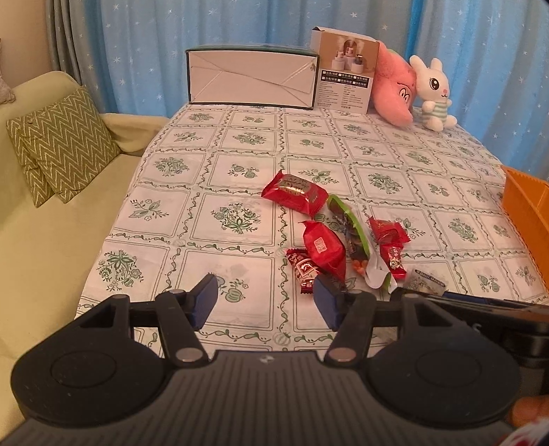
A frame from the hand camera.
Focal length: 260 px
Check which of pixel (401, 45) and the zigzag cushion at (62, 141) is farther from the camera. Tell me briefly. Farther: the zigzag cushion at (62, 141)
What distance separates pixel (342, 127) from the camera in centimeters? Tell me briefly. Roughly 47.0 cm.
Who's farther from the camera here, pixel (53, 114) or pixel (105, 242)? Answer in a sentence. Pixel (53, 114) is farther.
